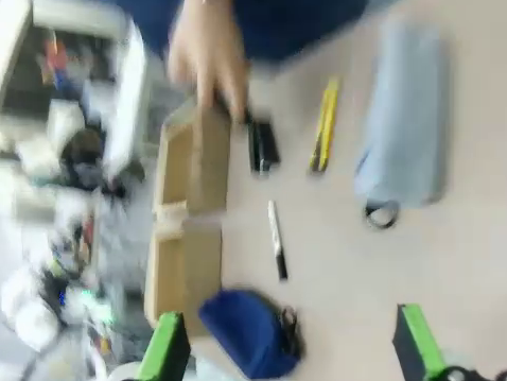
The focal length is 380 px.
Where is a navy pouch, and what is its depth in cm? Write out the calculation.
Position in the image: (249, 332)
Edge pixels: (227, 354), (283, 307)
Span in the image = sqrt((283 - 227)^2 + (354 - 307)^2) = 73 px
True span ≈ 11.8 cm
Depth = focal length * true span / span in the image = 380 * 11.8 / 73 = 61.4 cm
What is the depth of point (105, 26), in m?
4.53
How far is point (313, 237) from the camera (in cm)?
56.0
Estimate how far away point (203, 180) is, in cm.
76.9
